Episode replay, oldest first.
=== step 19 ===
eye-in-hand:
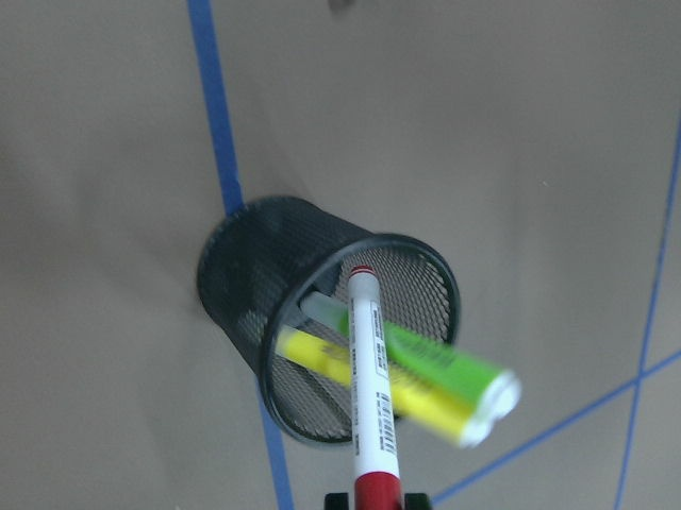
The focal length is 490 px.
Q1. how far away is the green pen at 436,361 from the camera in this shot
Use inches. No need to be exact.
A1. 7 inches

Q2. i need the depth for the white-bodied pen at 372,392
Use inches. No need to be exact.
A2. 7 inches

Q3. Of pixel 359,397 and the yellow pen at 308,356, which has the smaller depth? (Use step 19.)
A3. pixel 359,397

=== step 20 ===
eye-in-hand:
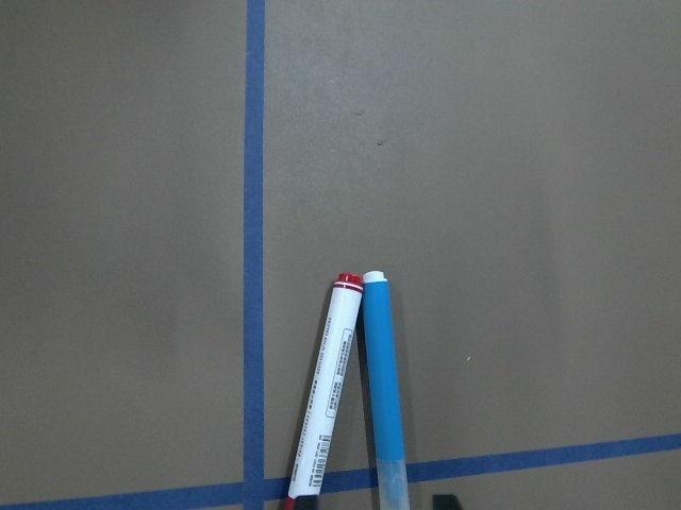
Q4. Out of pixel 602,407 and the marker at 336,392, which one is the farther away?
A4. pixel 602,407

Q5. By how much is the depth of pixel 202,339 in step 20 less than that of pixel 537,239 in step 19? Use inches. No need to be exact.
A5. 5 inches

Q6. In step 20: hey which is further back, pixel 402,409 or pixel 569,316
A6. pixel 569,316

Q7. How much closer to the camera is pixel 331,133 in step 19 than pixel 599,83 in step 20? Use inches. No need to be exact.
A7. 4 inches

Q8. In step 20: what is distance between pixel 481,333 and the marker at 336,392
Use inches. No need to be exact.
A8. 4 inches

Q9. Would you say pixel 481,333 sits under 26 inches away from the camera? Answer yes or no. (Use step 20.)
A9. yes

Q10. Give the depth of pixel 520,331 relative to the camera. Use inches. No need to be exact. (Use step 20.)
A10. 12 inches

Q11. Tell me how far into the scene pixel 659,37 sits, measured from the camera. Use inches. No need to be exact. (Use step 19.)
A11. 15 inches

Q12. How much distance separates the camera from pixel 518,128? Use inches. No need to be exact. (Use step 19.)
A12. 13 inches

